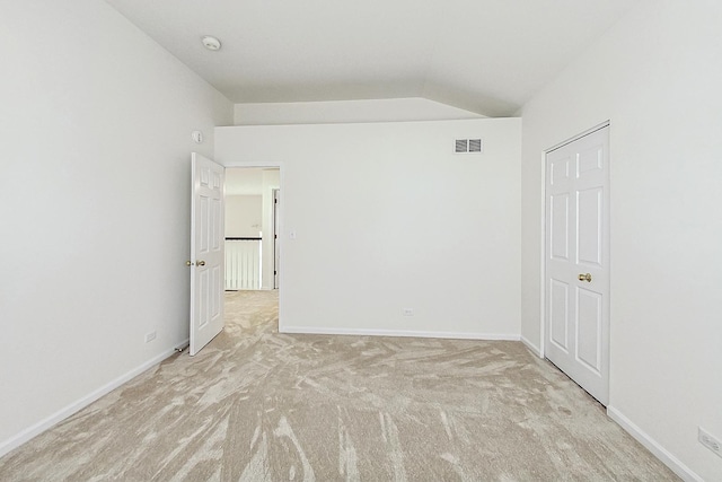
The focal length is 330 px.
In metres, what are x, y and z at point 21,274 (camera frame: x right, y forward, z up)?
(-1.89, 1.87, -0.19)

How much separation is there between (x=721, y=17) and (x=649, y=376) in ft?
5.84

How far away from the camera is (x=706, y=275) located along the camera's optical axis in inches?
60.3

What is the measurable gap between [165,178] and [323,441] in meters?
2.59

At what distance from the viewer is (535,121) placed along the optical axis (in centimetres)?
330

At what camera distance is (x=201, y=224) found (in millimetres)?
3293

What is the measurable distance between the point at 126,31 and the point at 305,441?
3.22 m

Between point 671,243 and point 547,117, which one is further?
point 547,117

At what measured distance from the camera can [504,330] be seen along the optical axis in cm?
370

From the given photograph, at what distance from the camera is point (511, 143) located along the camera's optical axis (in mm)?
3648

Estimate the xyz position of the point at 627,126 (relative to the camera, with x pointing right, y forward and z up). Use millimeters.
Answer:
(1625, 2037, 694)

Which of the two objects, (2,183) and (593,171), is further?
(593,171)

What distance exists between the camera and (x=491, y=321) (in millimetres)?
3715

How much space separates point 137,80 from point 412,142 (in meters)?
2.62

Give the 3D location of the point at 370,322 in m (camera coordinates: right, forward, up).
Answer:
(0.11, 3.87, -0.94)

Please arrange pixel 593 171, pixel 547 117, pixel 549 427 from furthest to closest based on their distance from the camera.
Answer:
pixel 547 117 → pixel 593 171 → pixel 549 427

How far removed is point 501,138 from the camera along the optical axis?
3.66m

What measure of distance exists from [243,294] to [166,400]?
4132 millimetres

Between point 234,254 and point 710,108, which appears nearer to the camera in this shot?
point 710,108

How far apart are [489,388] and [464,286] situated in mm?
1353

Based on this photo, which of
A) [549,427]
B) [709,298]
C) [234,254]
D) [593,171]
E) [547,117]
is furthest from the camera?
[234,254]

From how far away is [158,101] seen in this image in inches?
116

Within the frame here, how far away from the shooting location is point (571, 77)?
266cm
